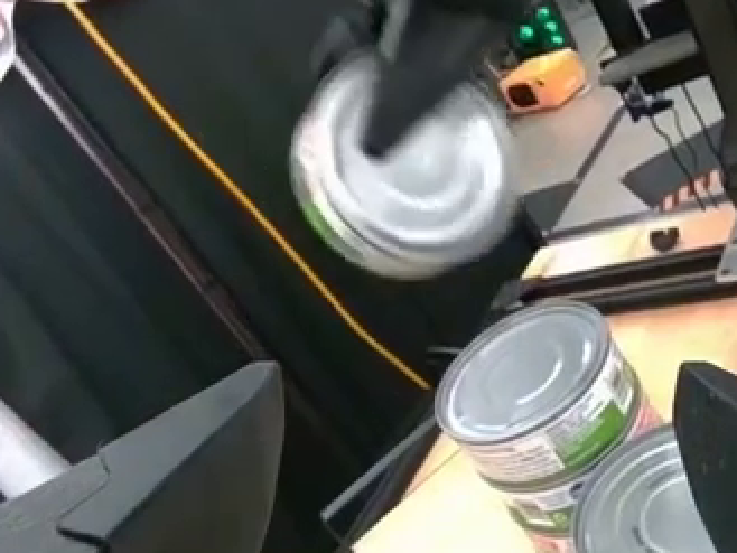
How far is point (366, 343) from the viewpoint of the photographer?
2132 mm

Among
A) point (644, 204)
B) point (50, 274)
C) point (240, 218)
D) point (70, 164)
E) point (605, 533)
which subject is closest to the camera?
point (605, 533)

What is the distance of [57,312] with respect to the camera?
1.449 meters

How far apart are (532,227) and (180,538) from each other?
7.181ft

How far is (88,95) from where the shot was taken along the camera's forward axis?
5.781 ft

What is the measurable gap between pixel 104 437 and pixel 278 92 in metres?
0.934

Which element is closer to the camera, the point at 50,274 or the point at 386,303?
the point at 50,274

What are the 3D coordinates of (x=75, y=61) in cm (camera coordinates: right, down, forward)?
(-68.6, -50.4, 172.9)

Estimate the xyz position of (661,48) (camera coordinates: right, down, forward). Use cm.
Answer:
(42.8, -33.3, 103.3)

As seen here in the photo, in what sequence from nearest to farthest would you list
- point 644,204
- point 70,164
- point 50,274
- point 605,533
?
1. point 605,533
2. point 50,274
3. point 70,164
4. point 644,204

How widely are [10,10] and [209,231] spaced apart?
0.688 metres

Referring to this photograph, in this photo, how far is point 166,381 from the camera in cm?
166.6

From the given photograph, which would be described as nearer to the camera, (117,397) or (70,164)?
(117,397)

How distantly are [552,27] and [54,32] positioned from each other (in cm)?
409.4

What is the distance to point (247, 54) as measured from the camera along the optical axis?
1.811 metres

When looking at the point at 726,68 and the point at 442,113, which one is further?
the point at 726,68

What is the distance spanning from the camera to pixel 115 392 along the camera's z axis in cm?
150.0

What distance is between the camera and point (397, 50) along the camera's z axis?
0.268 metres

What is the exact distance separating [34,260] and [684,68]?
48.10 inches

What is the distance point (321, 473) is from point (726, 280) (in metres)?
1.546

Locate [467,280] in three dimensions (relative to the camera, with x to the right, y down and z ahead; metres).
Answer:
(0.297, 0.013, 2.162)

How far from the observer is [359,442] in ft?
7.256

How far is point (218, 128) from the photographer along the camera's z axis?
1841 millimetres
